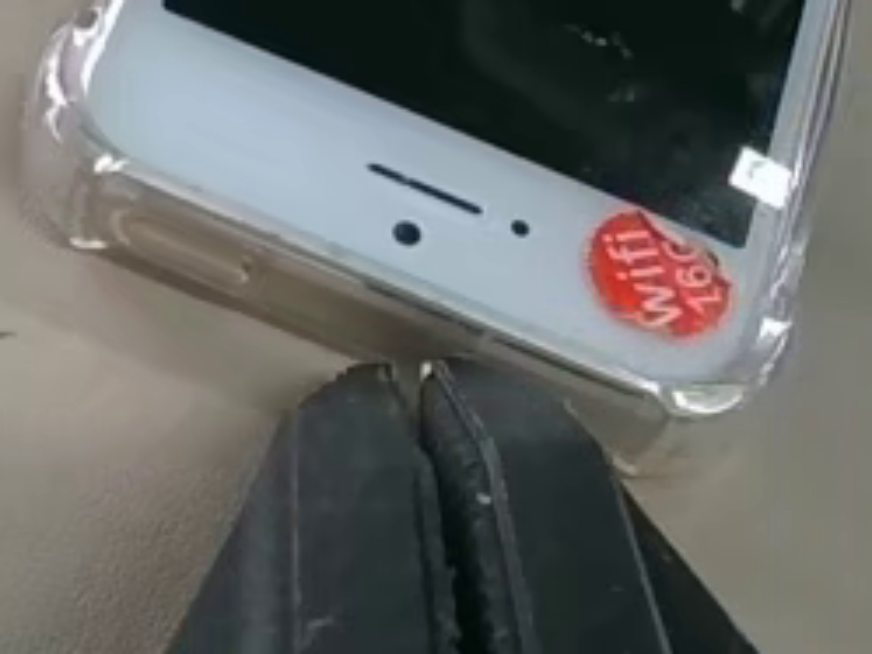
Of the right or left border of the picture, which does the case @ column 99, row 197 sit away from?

Right

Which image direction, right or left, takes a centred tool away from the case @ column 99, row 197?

Right

